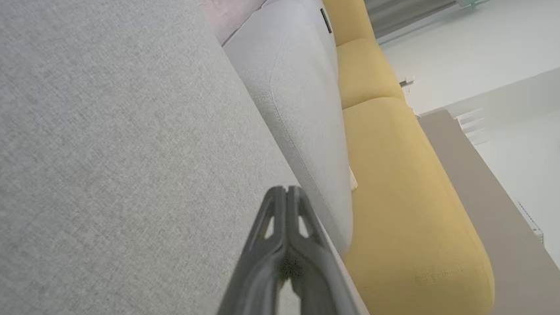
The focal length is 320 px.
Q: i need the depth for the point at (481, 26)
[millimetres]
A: About 2669 millimetres
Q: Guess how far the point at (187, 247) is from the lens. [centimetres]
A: About 20.8 centimetres
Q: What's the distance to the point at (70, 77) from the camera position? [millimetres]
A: About 172 millimetres
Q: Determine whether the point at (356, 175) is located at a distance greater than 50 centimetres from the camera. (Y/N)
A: Y
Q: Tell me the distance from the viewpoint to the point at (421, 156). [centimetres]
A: About 121.1 centimetres
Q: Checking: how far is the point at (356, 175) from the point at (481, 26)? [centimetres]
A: About 231.4 centimetres
